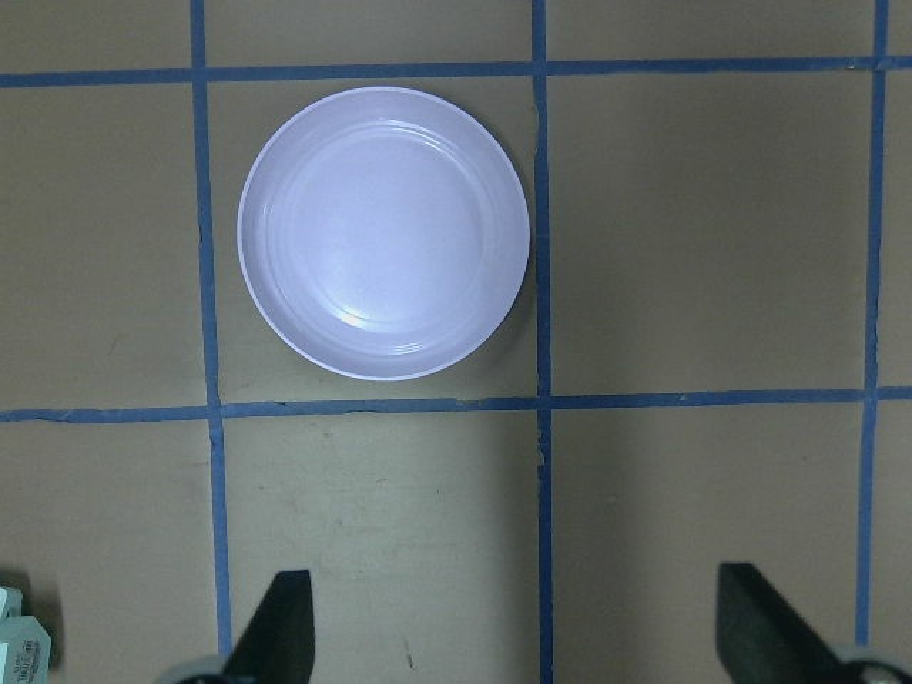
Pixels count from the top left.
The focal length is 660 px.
The real width of the plate is roughly 20 cm.
